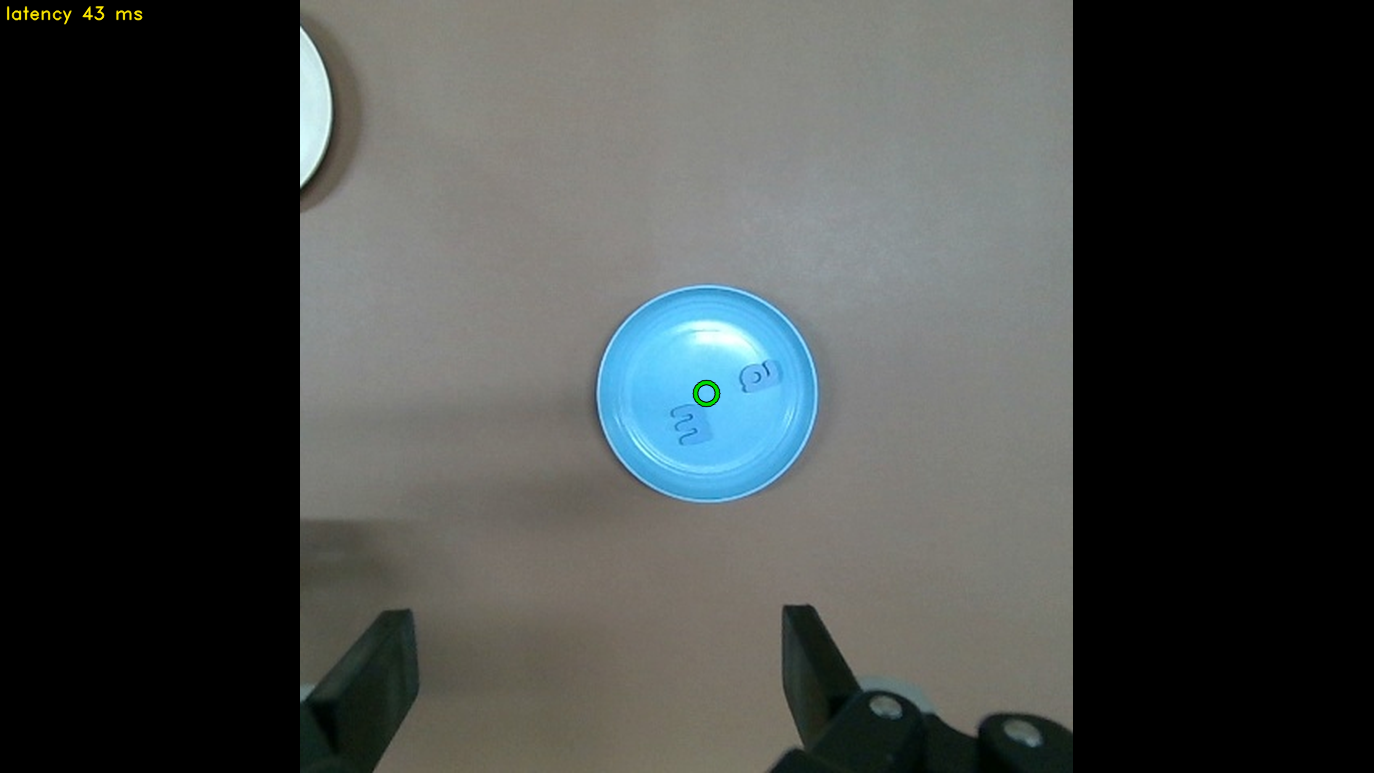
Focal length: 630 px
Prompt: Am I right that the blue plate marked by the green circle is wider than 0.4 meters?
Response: Nope.

